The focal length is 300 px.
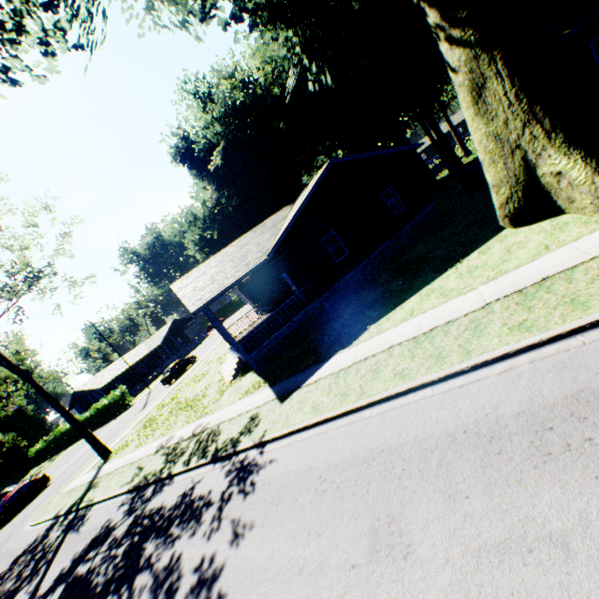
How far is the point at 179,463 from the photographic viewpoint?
1149 cm

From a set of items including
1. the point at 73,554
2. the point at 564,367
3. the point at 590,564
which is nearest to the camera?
the point at 590,564

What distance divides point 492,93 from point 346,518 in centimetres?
1182

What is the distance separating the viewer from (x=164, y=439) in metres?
15.7

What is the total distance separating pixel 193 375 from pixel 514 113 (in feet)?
94.4

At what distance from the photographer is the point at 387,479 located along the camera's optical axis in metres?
5.13

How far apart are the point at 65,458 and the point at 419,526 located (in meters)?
47.6

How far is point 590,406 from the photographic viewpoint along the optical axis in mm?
4094

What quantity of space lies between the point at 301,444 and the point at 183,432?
932 centimetres

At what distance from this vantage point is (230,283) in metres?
14.4

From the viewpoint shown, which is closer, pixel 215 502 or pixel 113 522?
pixel 215 502

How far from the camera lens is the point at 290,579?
4.70 meters

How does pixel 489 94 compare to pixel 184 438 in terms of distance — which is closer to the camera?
pixel 489 94

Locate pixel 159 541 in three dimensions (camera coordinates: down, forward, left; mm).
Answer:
(6444, 7977, 3727)

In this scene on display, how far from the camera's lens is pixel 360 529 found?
4672mm

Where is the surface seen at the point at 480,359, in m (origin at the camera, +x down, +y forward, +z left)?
(1.21, 6.02, -3.64)

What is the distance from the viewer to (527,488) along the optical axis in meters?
3.74

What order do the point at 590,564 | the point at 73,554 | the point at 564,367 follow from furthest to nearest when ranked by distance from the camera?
the point at 73,554 → the point at 564,367 → the point at 590,564

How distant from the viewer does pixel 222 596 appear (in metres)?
5.23

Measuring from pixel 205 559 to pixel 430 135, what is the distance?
39.6 meters

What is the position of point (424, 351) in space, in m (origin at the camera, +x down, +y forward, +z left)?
(1.30, 7.51, -3.13)

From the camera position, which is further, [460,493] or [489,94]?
[489,94]

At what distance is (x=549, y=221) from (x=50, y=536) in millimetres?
24609
